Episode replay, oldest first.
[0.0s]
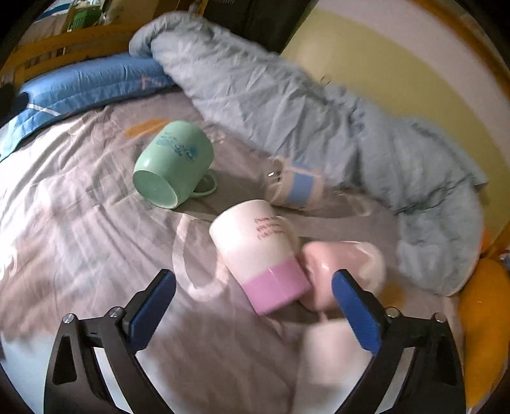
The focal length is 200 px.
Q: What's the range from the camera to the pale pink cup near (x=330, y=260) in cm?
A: 18.7 cm
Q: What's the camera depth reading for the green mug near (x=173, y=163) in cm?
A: 20.1 cm
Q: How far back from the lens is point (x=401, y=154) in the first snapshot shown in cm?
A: 37.8 cm
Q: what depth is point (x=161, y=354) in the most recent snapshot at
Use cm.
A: 12.8 cm
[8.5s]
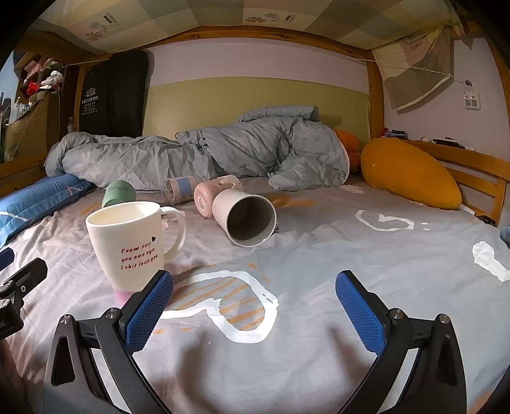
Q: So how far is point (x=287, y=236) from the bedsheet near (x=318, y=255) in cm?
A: 7.2 cm
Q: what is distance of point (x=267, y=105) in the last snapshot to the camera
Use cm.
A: 100.8 cm
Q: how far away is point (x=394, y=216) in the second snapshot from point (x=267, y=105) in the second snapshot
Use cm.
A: 93.3 cm
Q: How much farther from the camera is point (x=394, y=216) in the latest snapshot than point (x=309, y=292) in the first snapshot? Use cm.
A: 18.3 cm
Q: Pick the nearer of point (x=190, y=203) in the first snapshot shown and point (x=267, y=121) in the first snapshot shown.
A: Point (x=190, y=203) in the first snapshot shown
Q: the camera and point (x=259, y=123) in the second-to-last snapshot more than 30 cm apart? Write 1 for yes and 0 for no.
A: 1
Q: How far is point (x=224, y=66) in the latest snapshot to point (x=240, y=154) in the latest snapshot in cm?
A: 65.0 cm
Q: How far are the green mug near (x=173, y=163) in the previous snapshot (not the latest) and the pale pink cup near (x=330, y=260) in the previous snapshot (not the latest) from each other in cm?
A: 19.9 cm
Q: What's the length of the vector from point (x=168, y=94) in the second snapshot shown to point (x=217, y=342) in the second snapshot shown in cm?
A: 121.6 cm
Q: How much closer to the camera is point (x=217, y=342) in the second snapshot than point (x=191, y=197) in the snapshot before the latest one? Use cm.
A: 13.1 cm
